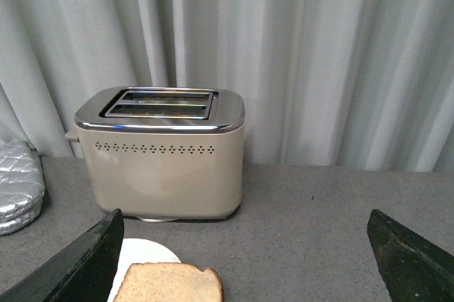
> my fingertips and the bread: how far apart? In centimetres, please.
29.9 cm
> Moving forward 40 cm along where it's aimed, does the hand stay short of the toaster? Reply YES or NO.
NO
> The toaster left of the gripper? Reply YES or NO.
YES
